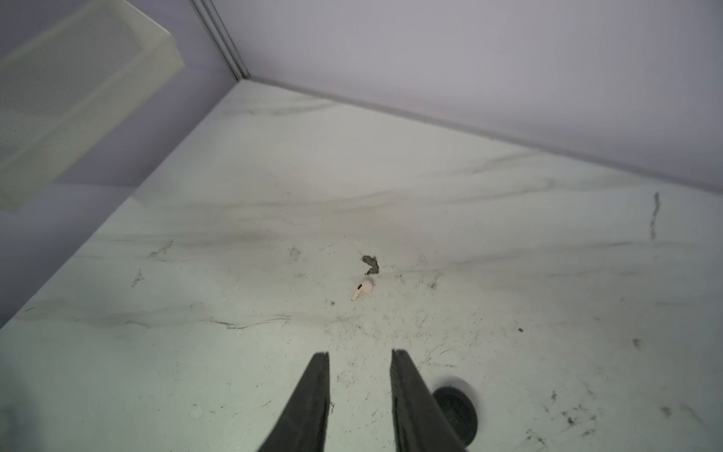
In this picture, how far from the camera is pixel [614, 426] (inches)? ~9.7 in
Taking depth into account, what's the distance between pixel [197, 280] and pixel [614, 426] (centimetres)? ~53.8 cm
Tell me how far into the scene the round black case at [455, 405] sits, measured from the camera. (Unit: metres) ~0.258 m
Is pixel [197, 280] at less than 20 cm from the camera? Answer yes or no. no
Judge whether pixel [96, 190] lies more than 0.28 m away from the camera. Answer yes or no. yes
